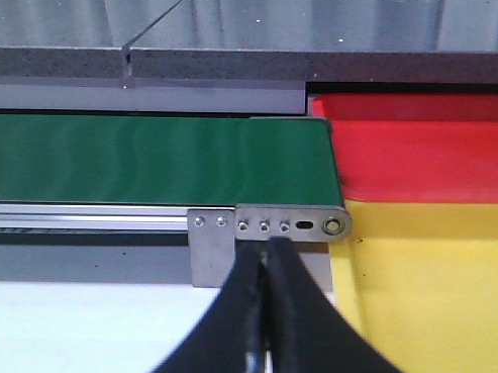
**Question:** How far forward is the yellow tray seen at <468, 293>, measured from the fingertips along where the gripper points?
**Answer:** The yellow tray seen at <468, 293>: 0.201 meters.

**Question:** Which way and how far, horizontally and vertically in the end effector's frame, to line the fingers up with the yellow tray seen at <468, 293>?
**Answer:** Move 0.143 meters right and 0.155 meters down.

